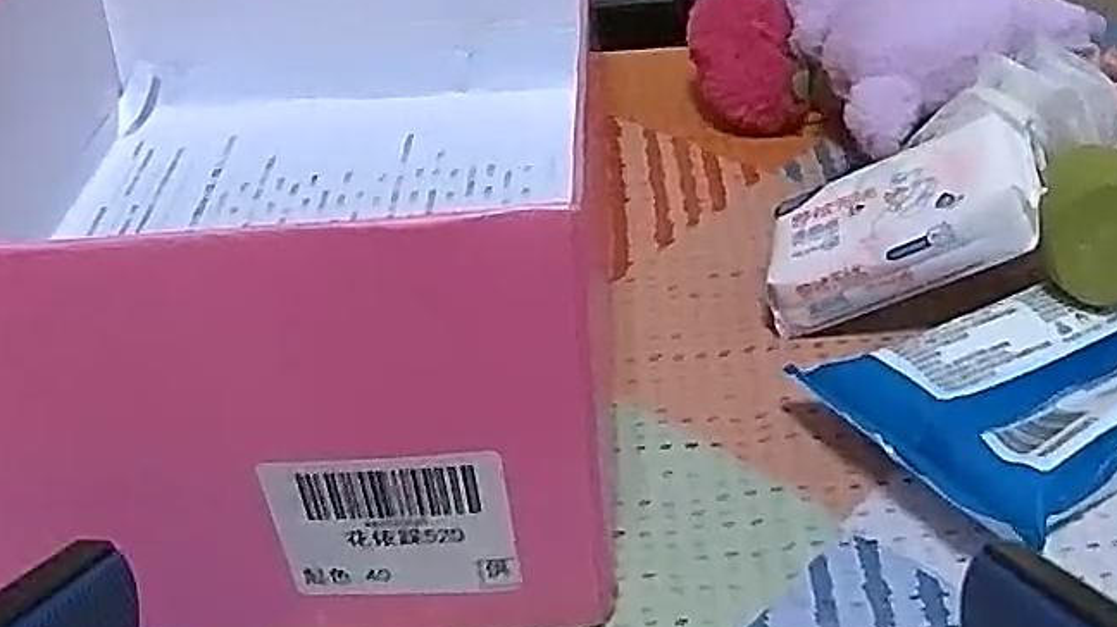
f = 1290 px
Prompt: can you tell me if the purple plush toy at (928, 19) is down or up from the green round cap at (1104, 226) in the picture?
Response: Up.

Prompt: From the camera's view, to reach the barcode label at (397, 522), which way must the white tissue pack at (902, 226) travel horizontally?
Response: Left.

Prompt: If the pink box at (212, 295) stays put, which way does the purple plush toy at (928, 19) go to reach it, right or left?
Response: Left.

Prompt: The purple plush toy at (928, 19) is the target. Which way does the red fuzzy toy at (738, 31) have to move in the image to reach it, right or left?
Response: Right.

